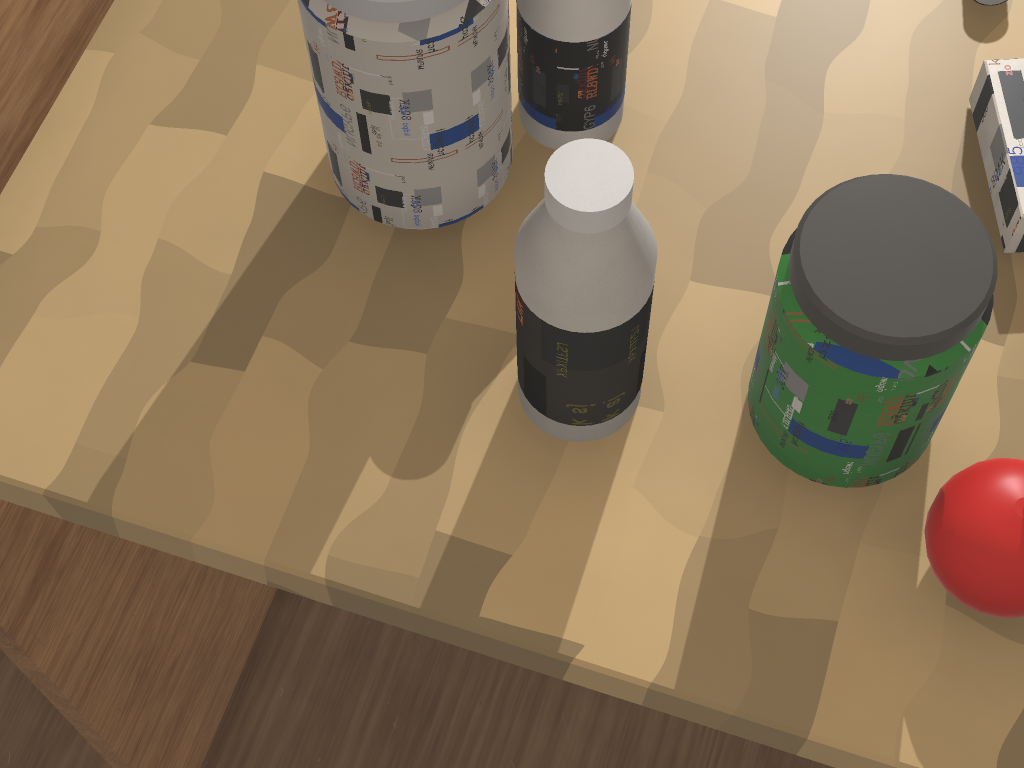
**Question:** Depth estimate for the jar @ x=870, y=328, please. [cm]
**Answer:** 53.9

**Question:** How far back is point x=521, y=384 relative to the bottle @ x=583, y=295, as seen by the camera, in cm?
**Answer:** 8.9

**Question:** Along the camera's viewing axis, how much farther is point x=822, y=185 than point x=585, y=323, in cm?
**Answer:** 14.4

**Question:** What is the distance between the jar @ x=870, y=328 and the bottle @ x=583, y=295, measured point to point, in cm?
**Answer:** 9.9

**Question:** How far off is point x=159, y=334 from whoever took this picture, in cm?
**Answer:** 68.0

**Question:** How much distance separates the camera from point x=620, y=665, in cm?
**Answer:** 60.8

